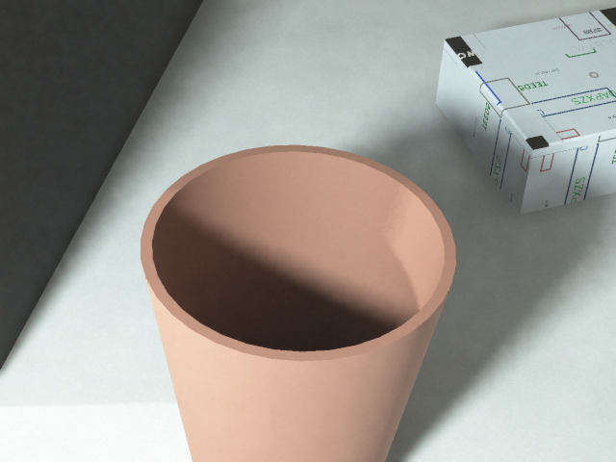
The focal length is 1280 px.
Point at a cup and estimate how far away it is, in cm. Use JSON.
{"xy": [295, 289], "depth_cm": 38.5}
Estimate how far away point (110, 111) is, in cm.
47.2
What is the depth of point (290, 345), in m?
0.397
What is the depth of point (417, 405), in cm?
40.7
